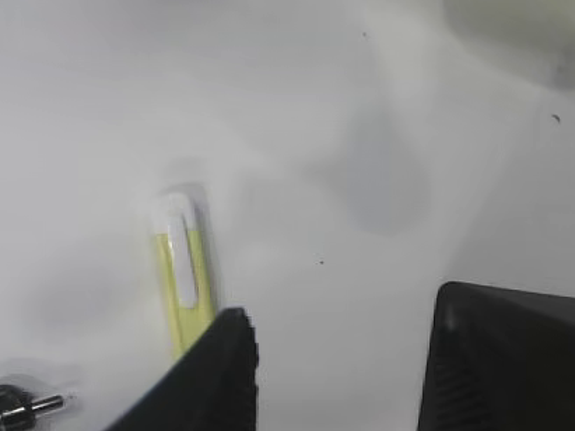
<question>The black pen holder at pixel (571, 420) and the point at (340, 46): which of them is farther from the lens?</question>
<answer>The point at (340, 46).</answer>
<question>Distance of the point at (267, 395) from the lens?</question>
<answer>24.6 centimeters.</answer>
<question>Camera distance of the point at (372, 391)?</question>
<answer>25.3 centimeters.</answer>
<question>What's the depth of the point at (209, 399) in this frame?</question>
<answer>8.8 centimeters.</answer>
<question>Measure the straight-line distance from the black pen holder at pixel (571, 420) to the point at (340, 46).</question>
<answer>19.0 centimeters.</answer>
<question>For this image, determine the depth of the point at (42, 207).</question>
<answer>22.9 centimeters.</answer>
